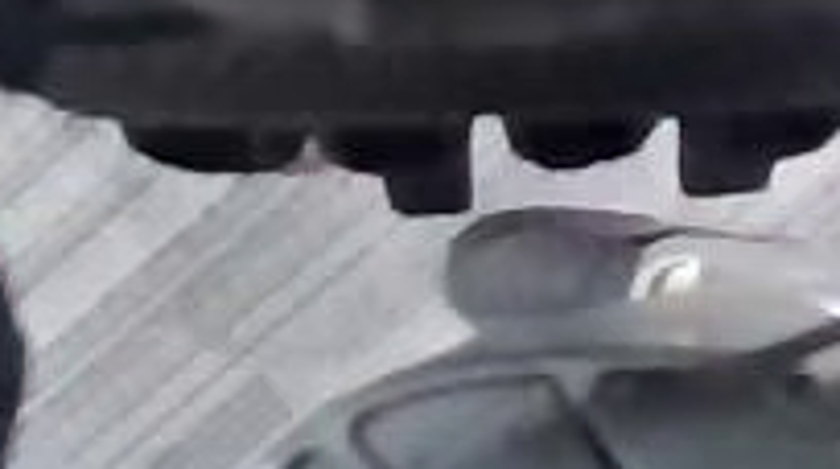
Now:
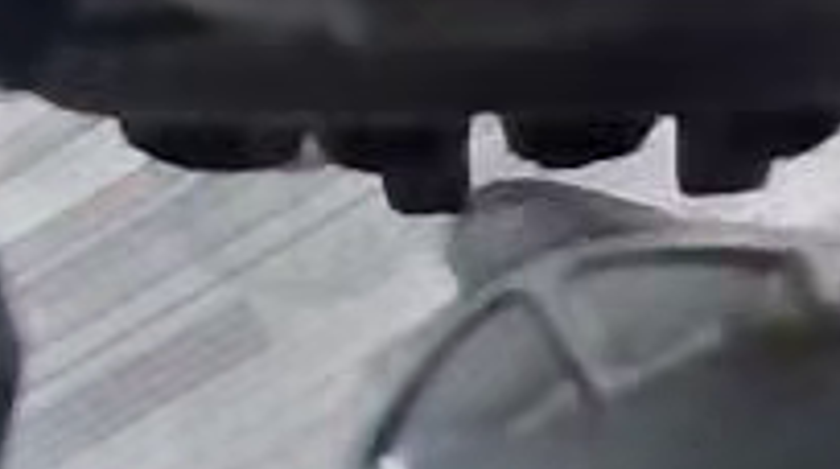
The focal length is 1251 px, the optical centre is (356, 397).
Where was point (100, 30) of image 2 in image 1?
on the gripper
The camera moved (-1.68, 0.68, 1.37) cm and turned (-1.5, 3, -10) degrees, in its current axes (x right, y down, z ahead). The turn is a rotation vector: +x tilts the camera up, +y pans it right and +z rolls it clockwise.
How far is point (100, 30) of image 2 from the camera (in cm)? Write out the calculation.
Same point in image 1: it moves with the camera, so can't triangulate
Depth ≈ 6.4 cm
